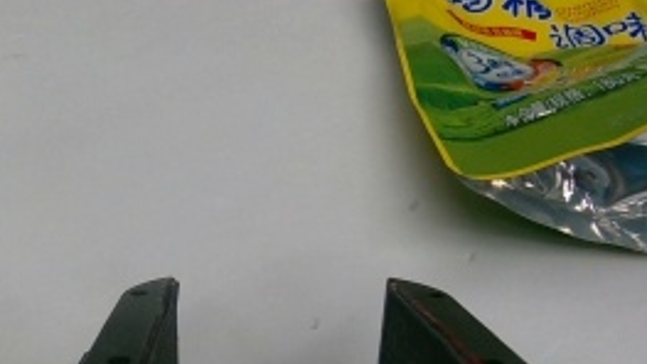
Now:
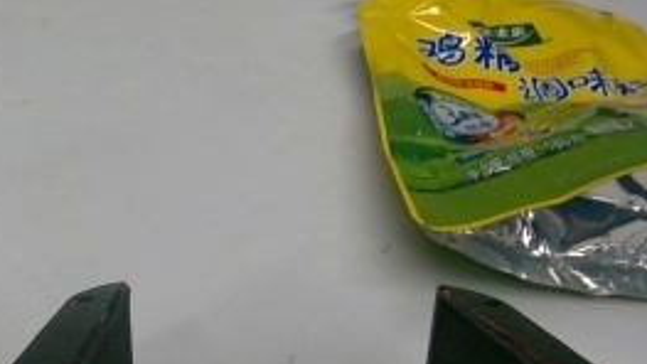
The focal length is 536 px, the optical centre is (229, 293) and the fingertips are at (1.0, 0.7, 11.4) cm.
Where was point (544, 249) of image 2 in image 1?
[587, 204]
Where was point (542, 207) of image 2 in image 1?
[591, 154]
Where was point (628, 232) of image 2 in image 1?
out of view
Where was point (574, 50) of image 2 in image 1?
out of view
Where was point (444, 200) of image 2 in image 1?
[481, 148]
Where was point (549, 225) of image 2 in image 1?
[594, 176]
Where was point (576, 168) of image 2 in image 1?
[632, 108]
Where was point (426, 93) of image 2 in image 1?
[452, 39]
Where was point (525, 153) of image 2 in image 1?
[571, 95]
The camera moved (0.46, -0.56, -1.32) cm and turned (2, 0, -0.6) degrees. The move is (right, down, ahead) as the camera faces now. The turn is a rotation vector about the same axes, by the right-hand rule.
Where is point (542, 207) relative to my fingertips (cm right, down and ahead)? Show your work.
Same point in image 1: (591, 154)
Lens distortion: small
Without the rotation = (591, 154) rotated by (-2, 0, 0.6) degrees = (589, 178)
Parallax in x = 589 - 542 = 47 px
Pixels from centre = 589 - 229 = 360 px
Depth = (focal length × move right - pixels from centre × move ahead) / parallax = (536 × 0.46 - 360 × (-1.32)) / 47 = (246.56 - (-475.2)) / 47 = 721.76 / 47 = 15.4 cm
Right of the camera = (x - centre x) × depth / focal length = (542 - 229) × 15.4 / 536 = 9.0 cm
Down from the camera = (y - centre y) × depth / focal length = (207 - 293) × 15.4 / 536 = -2.5 cm
Offset = (right, down, depth) - fingertips = (9.0, -2.5, 15.4) - (1.0, 0.7, 11.4) = (8.0, -3.2, 4.0) cm
Between the fingers? no
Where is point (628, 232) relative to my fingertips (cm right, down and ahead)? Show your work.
Same point in image 1: out of view, so can't triangulate
Depth ≈ 15.7 cm
Right of the camera = (x - centre x) × depth / focal length = (628 - 229) × 15.7 / 536 = 11.7 cm
Down from the camera = (y - centre y) × depth / focal length = (232 - 293) × 15.7 / 536 = -1.8 cm
Offset = (right, down, depth) - fingertips = (11.7, -1.8, 15.7) - (1.0, 0.7, 11.4) = (10.7, -2.5, 4.3) cm
Between the fingers? no
